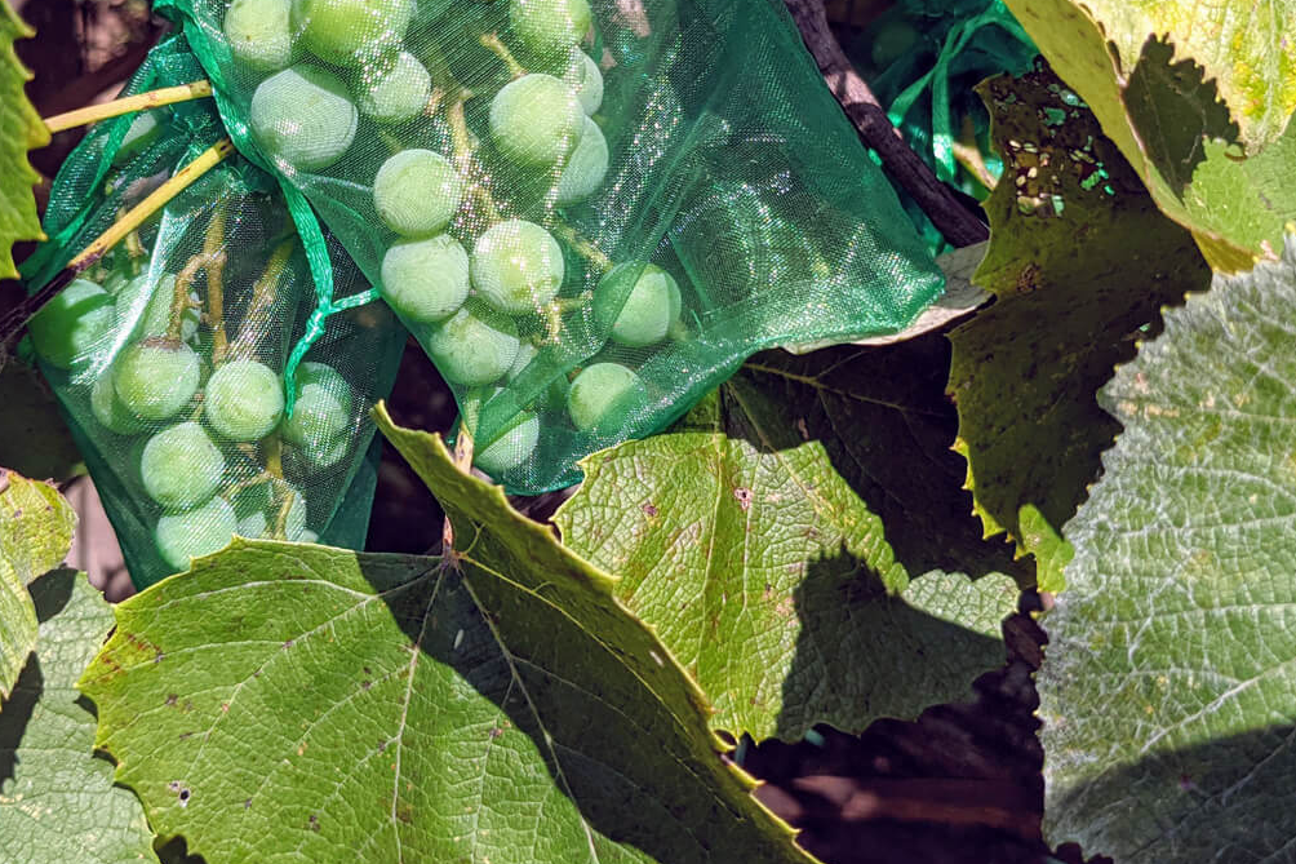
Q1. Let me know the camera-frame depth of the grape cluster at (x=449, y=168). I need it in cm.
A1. The grape cluster at (x=449, y=168) sits 29.2 centimeters from the camera.

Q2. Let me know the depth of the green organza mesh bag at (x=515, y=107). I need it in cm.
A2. The green organza mesh bag at (x=515, y=107) sits 29.1 centimeters from the camera.

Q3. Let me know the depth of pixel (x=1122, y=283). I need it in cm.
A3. Pixel (x=1122, y=283) sits 31.6 centimeters from the camera.

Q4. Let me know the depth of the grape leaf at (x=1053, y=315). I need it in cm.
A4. The grape leaf at (x=1053, y=315) sits 31.4 centimeters from the camera.

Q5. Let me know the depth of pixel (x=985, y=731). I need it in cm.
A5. Pixel (x=985, y=731) sits 43.4 centimeters from the camera.

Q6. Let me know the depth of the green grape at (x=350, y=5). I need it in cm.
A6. The green grape at (x=350, y=5) sits 28.3 centimeters from the camera.

